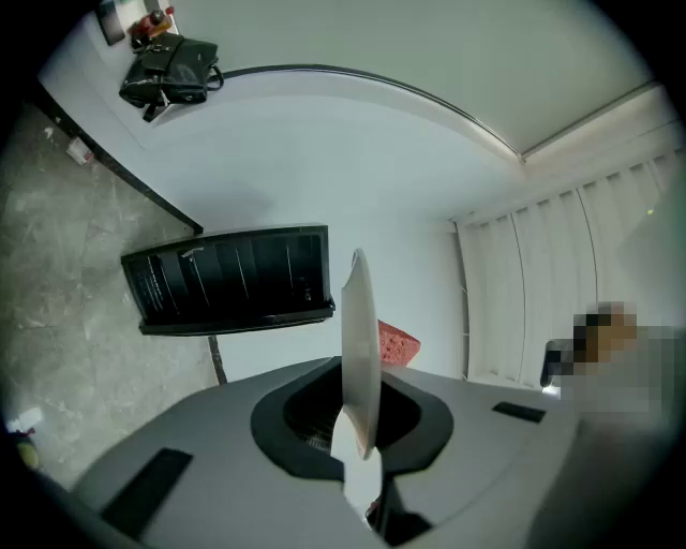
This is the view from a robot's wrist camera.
Please tell me the depth of the spot at (461, 239) as seen from the camera.
Answer:
I'd estimate 1710 millimeters.
Please tell me the depth of the spot at (308, 142) as seen from the camera.
Answer:
I'd estimate 584 millimeters.
Please tell me the depth of the watermelon located at (397, 344) as seen from the camera.
Answer:
I'd estimate 126 millimeters.
Please tell me the depth of the spot at (281, 214) as seen from the camera.
Answer:
I'd estimate 1210 millimeters.
Please tell me the depth of the fridge located at (230, 279) as seen from the camera.
Answer:
I'd estimate 790 millimeters.
Please tell me the depth of the spot at (255, 164) as seen from the camera.
Answer:
I'd estimate 641 millimeters.
